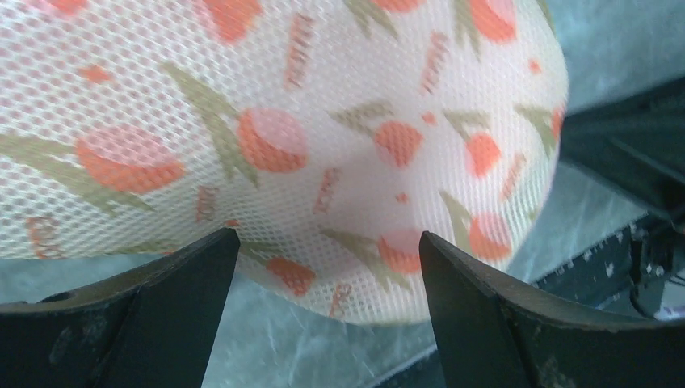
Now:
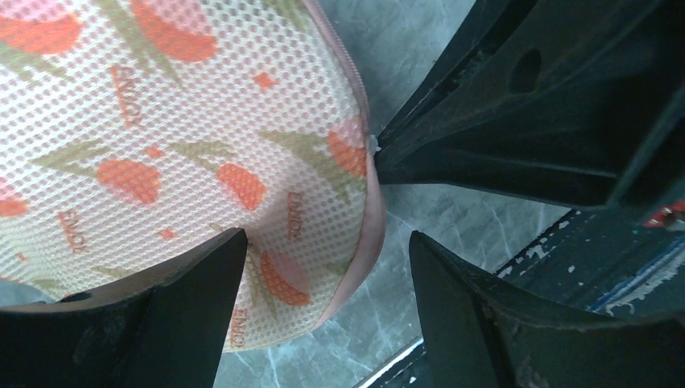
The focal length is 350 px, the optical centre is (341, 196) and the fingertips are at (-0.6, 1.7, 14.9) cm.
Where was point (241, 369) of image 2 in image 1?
[265, 354]
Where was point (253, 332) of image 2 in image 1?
[351, 306]
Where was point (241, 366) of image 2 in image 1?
[267, 350]
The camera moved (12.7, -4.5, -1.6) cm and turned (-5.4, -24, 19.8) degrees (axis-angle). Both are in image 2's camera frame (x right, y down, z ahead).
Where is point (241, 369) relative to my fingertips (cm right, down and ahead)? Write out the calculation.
In image 1: (265, 354)
Lens distortion: small
Without the rotation = (265, 354) rotated by (5.4, 24, -19.8) degrees = (464, 311)
Disparity in x = 464 - 241 = 223 px
Pixels from centre = 464 - 341 = 123 px
Depth = (focal length * move right - pixels from centre * move ahead) / disparity = (350 * 12.7 - 123 * (-1.6)) / 223 = (4445 - (-196.8)) / 223 = 4641.8 / 223 = 20.8 cm
Right of the camera = (x - centre x) * depth / focal length = (241 - 341) * 20.8 / 350 = -5.9 cm
Down from the camera = (y - centre y) * depth / focal length = (369 - 196) * 20.8 / 350 = 10.3 cm
Offset = (right, down, depth) - fingertips = (-5.9, 10.3, 20.8) - (-0.6, 1.7, 14.9) = (-5.3, 8.6, 5.9) cm
Would the fingertips close on that exact spot? no
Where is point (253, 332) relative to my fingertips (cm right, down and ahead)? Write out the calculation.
In image 1: (351, 306)
Lens distortion: small
Without the rotation = (351, 306) rotated by (5.4, 24, -19.8) degrees = (541, 245)
Disparity in x = 541 - 253 = 288 px
Pixels from centre = 541 - 341 = 200 px
Depth = (focal length * move right - pixels from centre * move ahead) / disparity = (350 * 12.7 - 200 * (-1.6)) / 288 = (4445 - (-320)) / 288 = 4765 / 288 = 16.5 cm
Right of the camera = (x - centre x) * depth / focal length = (253 - 341) * 16.5 / 350 = -4.1 cm
Down from the camera = (y - centre y) * depth / focal length = (332 - 196) * 16.5 / 350 = 6.4 cm
Offset = (right, down, depth) - fingertips = (-4.1, 6.4, 16.5) - (-0.6, 1.7, 14.9) = (-3.5, 4.7, 1.6) cm
Would the fingertips close on that exact spot? no
